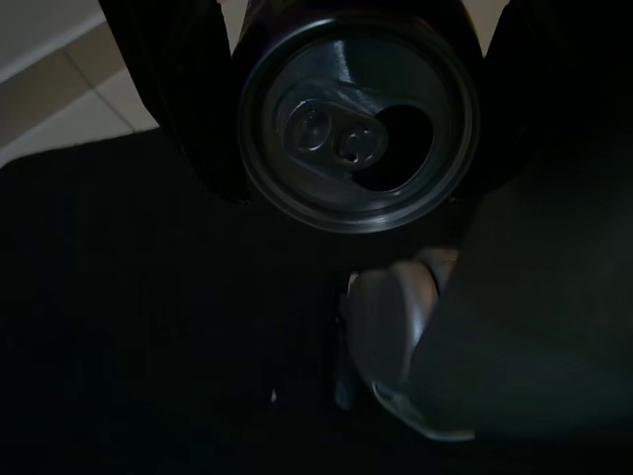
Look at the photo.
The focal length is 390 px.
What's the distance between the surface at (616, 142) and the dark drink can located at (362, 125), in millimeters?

60 millimeters

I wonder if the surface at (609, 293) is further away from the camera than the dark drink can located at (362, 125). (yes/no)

yes

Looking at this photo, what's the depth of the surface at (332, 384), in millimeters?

500 millimeters

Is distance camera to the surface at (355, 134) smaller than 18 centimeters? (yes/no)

yes

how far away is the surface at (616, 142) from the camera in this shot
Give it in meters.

0.089 meters

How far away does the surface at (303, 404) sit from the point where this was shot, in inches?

19.5 inches

